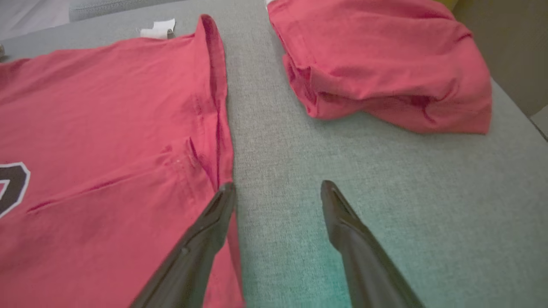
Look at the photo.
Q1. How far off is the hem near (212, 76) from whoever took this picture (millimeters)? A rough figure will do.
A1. about 177 mm

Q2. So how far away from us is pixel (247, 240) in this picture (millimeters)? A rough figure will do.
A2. about 125 mm

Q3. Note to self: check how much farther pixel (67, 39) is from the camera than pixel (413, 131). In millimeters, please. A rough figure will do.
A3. about 74 mm

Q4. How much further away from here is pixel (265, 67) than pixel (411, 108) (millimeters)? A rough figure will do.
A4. about 42 mm

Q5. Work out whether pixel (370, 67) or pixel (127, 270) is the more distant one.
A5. pixel (370, 67)

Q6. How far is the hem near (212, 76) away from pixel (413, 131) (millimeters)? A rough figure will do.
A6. about 166 mm

